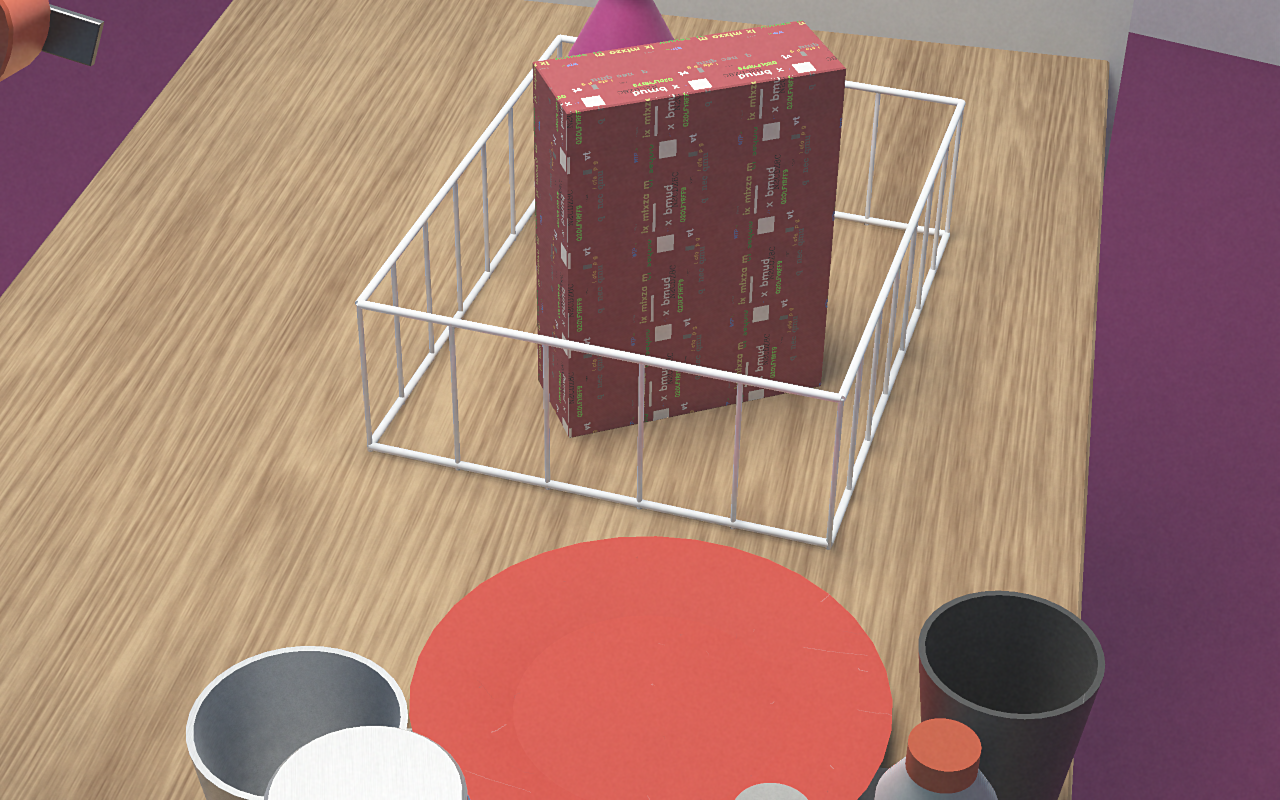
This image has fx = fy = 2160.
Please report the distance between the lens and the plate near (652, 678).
about 106.2 cm
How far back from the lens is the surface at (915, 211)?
about 123.2 cm
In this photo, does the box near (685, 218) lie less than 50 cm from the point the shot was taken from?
no
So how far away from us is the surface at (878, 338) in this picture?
about 117.4 cm
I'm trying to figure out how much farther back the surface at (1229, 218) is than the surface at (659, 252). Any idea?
about 191.3 cm
